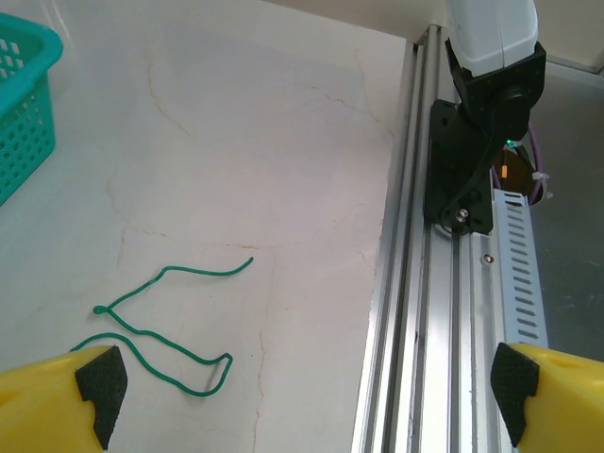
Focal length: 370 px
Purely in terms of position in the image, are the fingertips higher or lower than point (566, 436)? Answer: higher
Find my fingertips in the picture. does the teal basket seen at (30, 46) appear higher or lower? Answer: higher
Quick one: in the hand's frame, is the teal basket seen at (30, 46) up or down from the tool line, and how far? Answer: up by 7.4 cm
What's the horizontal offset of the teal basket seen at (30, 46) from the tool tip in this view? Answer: left by 22.7 cm
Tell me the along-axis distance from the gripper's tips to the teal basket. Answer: 26.5 cm
